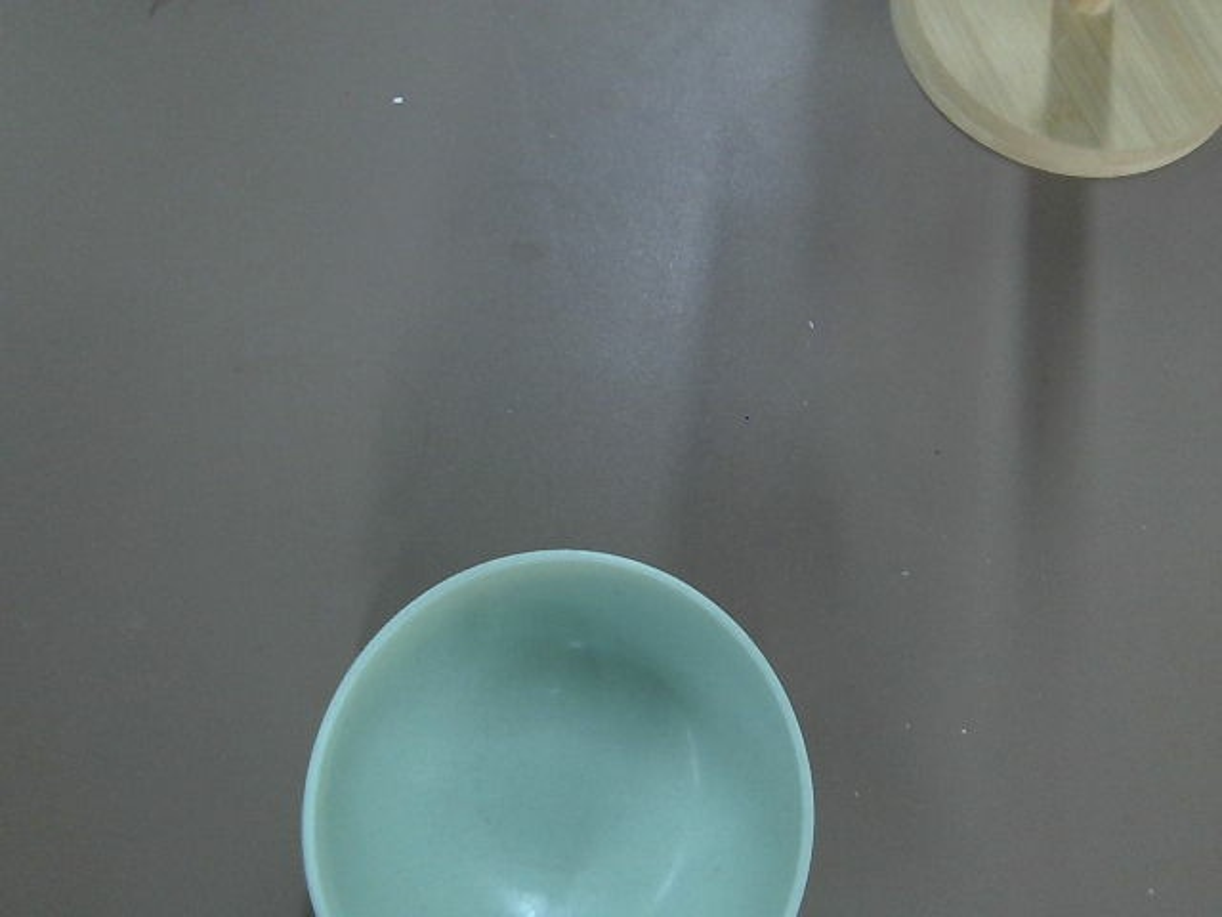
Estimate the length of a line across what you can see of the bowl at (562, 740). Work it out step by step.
Physical size ≈ 12.9 cm
Opposite edges: (319, 733), (799, 733)
Size in pixels = 799 - 319 = 480 px
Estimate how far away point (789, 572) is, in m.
0.31
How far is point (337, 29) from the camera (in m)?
0.35
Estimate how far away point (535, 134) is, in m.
0.34
